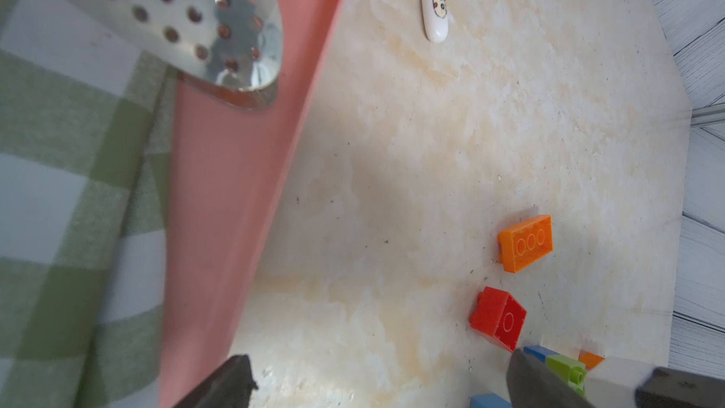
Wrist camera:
Query: would the orange brick at (525, 242) travel farther from the camera or closer to it on its way to the perforated spoon at (194, 14)?
[A] farther
[B] closer
Result: [B] closer
Query: Would you say the perforated spoon at (194, 14) is farther from the viewer than the pink tray at (236, 187), or closer to the viewer?
[A] farther
[B] closer
Result: [B] closer
Query: Given that the orange brick at (525, 242) won't move, must the pink tray at (236, 187) go left or right to reach it?
[A] left
[B] right
Result: [B] right
